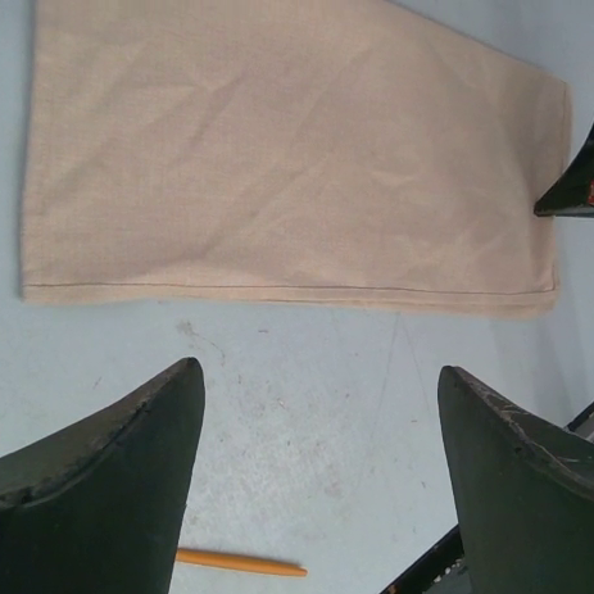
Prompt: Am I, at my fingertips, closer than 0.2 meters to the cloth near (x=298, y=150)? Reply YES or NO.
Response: NO

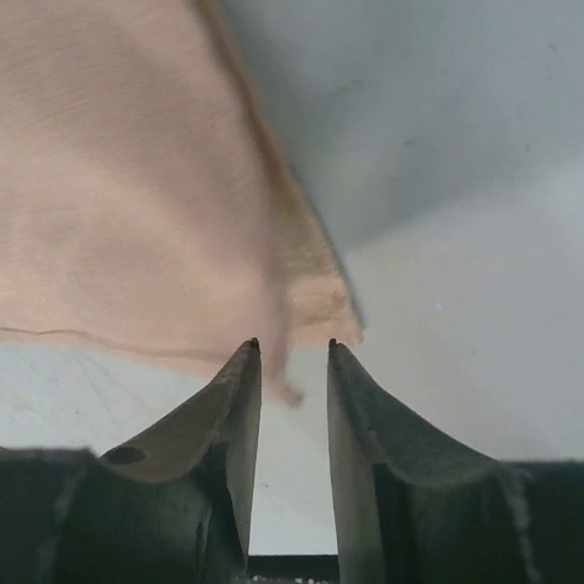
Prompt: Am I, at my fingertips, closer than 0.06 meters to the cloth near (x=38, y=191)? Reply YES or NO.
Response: NO

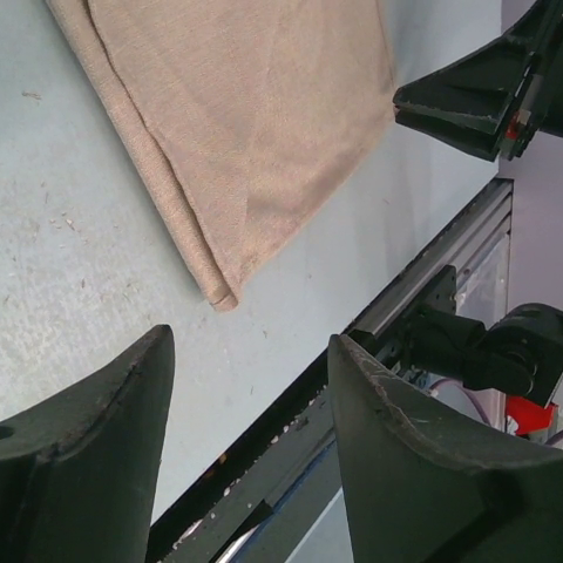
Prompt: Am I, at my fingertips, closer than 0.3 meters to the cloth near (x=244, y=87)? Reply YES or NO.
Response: YES

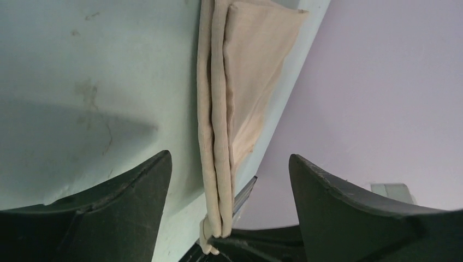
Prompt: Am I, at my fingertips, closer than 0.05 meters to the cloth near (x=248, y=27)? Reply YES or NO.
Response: NO

